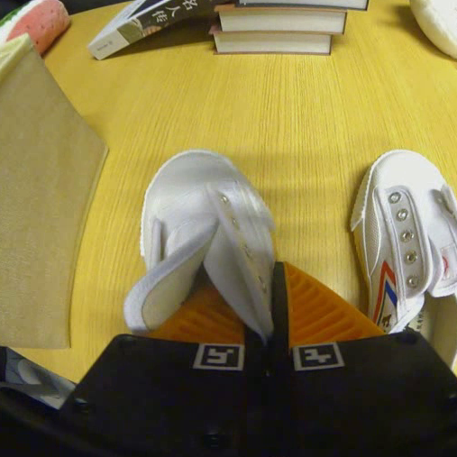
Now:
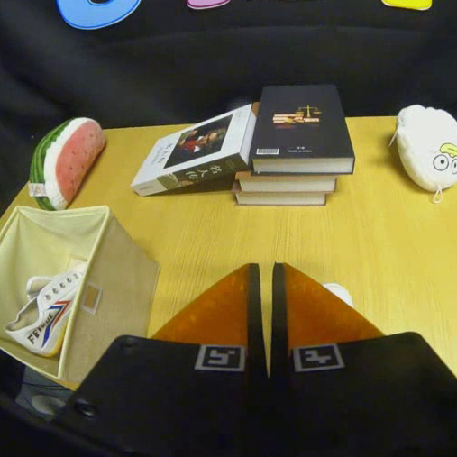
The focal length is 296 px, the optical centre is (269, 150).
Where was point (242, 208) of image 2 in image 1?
[222, 57]
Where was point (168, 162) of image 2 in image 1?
[133, 13]
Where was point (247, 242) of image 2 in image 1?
[227, 91]
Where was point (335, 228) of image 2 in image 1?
[345, 81]
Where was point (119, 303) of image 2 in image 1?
[25, 162]
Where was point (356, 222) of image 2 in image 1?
[371, 77]
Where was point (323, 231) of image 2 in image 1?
[329, 83]
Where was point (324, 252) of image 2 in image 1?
[334, 106]
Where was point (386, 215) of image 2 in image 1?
[407, 74]
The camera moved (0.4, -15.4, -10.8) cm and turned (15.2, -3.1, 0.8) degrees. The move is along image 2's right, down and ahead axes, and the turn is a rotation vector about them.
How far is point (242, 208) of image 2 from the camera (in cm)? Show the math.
Match in image 1: (222, 57)
Lens distortion: too large to triangulate
Depth ≈ 52.1 cm
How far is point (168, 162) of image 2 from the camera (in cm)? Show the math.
Match in image 1: (133, 13)
Lens distortion: too large to triangulate
Depth ≈ 54.7 cm
